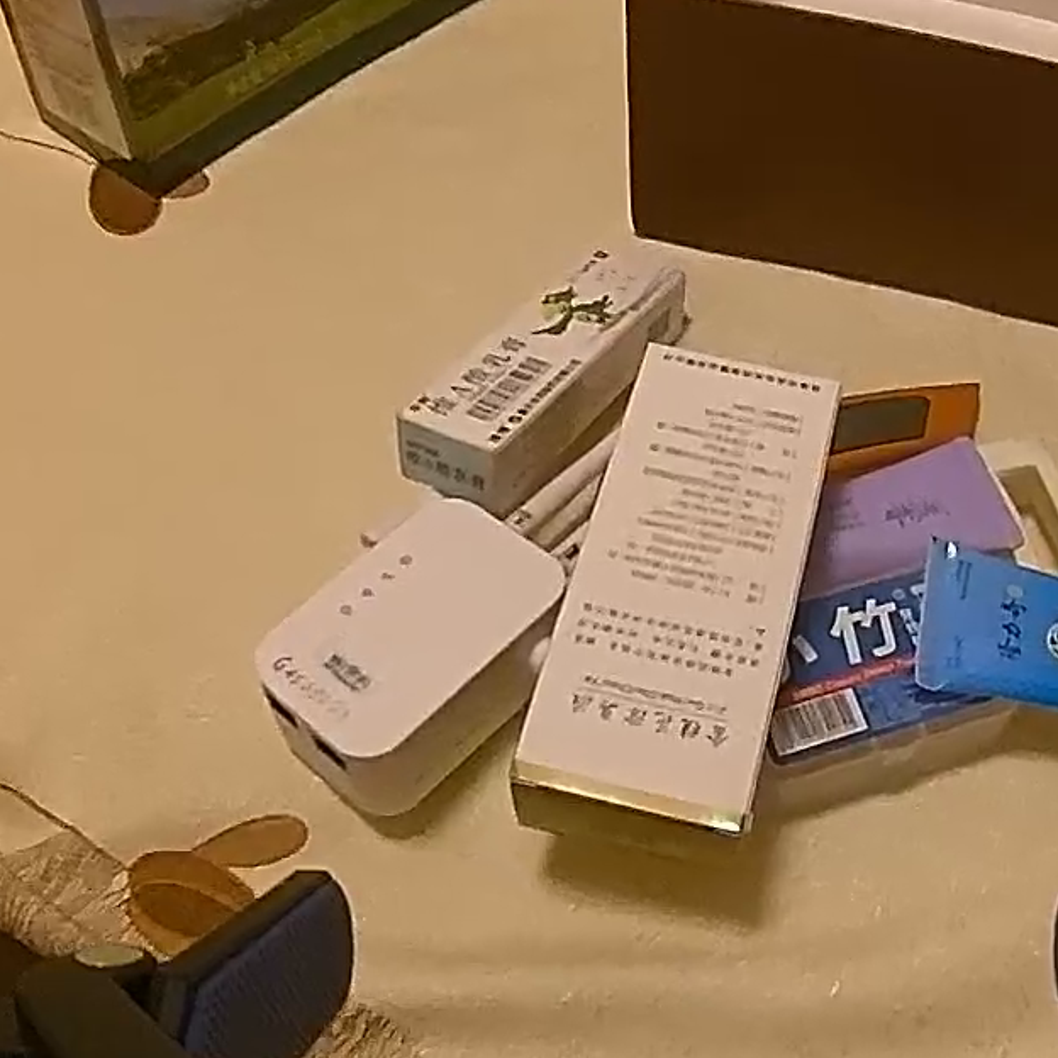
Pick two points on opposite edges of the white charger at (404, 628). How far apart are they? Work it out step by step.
Physical span ≈ 6.6 cm
Endpoints: (348, 564), (495, 733)
Apparent span = √((495 - 348)² + (733 - 564)²) = 224 px
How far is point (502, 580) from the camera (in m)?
0.360
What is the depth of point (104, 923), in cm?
33.6
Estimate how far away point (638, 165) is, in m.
0.475
